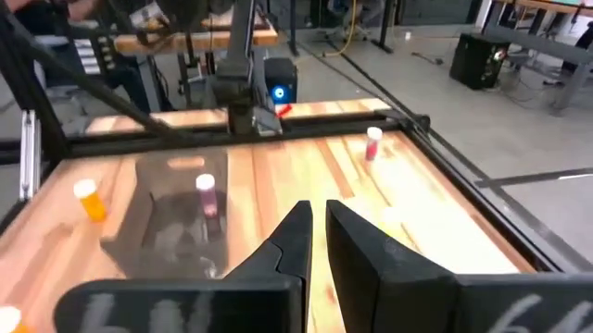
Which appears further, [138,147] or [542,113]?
[542,113]

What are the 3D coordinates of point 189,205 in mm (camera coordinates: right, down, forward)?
(-174, 68, 493)

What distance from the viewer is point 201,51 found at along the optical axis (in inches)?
57.88

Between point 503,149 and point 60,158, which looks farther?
point 503,149

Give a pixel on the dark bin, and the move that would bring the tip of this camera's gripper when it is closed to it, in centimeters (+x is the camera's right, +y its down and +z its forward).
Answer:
(176, 217), offset (-19.7, 6.5, 36.1)

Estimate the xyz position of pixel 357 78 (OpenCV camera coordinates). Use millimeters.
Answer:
(709, -996, 3468)

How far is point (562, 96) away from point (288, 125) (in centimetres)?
323.1

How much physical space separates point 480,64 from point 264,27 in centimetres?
256.5

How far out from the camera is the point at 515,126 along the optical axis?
8.353 ft

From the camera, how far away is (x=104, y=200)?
50.3cm

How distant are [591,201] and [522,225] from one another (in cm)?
195.6

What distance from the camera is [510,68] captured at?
349.8cm

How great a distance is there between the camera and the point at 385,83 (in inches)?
131.37

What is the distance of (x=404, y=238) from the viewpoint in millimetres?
439

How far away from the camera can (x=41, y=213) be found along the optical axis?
47.4cm

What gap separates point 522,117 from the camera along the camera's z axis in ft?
8.785

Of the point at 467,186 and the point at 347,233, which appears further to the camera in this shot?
the point at 467,186

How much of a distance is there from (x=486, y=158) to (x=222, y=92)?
7.122ft
